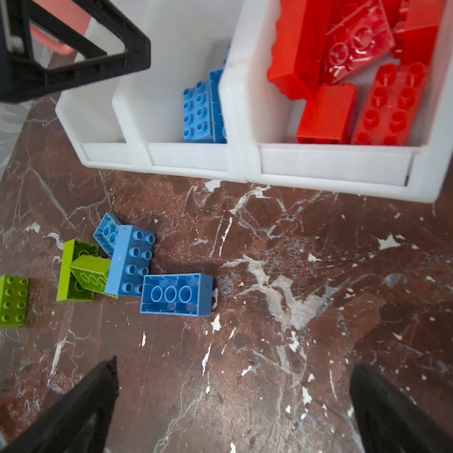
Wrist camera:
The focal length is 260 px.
Question: Two claims: the blue studded plastic brick at 177,295 is to the left of the lime green lego at 11,285, or the blue studded plastic brick at 177,295 is to the right of the lime green lego at 11,285, from the camera's view. Which direction appears in the false claim: right or left?
Answer: left

Question: Nudging the lime green lego at 11,285 so it sits nearer the image's vertical centre line means moving it which way, right or left?
Answer: right

Question: To bring the camera into contact with one of the blue studded plastic brick at 177,295 or the lime green lego at 11,285, which needs more travel?
Answer: the lime green lego

Question: Using top-left origin pixel coordinates, which of the red lego at 399,85 or the blue studded plastic brick at 177,295 has the minimum vertical coordinate?
Answer: the red lego

Question: If the arm carries something sideways from the blue studded plastic brick at 177,295 to the red lego at 399,85, which direction does it move across the picture, right or left?
Answer: right

Question: Treating the picture as a map oriented with south at the top, which is further south: the red lego at 399,85 or the lime green lego at 11,285?
Answer: the red lego

